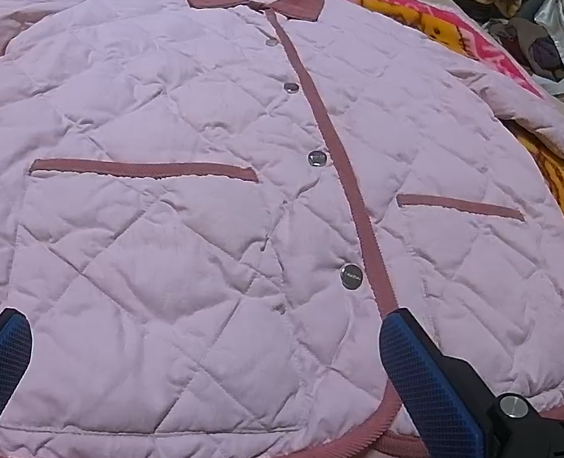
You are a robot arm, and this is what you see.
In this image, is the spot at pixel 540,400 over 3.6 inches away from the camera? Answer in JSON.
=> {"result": true}
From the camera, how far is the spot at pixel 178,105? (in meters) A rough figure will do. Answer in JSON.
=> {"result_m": 0.32}
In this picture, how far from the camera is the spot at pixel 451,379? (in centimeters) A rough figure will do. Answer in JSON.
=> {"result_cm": 9}
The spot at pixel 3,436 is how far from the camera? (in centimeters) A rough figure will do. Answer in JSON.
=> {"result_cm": 14}
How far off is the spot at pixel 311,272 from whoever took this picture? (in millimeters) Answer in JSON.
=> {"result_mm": 241}
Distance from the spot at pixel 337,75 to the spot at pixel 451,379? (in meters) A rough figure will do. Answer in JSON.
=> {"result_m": 0.39}
